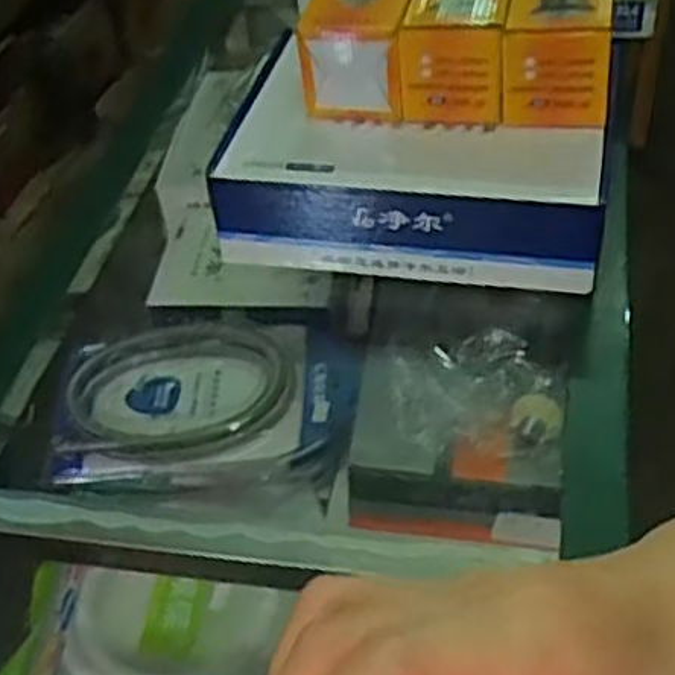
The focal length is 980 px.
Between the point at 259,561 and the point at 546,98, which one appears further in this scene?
the point at 546,98

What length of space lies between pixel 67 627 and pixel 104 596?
3.4 cm

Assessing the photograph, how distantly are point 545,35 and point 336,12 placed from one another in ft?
0.515

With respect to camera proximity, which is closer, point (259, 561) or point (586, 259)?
point (259, 561)

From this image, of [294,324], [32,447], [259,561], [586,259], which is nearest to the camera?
[259,561]

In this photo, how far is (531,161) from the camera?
0.719m

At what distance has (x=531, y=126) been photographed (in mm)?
718

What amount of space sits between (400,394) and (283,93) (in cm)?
23.8

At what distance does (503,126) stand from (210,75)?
0.608 m

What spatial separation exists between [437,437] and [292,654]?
0.500 m

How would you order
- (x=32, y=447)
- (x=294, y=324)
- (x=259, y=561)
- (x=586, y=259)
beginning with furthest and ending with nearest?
1. (x=294, y=324)
2. (x=32, y=447)
3. (x=586, y=259)
4. (x=259, y=561)

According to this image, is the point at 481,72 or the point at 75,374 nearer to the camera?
the point at 481,72

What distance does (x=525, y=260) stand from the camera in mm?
683

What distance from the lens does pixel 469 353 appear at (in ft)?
2.458

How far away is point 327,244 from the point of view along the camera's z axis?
72.4 centimetres

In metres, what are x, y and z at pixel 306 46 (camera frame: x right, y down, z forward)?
(-0.023, -0.216, 0.744)

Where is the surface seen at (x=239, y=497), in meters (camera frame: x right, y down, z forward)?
(-0.079, 0.131, 0.800)

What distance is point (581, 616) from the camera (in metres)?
0.226

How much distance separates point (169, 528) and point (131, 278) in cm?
127.1

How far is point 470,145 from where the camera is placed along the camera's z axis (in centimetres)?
72.9

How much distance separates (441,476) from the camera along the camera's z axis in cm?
73.5

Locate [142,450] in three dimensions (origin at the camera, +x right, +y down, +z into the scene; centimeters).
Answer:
(-15.8, 9.2, 80.2)

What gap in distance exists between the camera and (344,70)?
29.06 inches
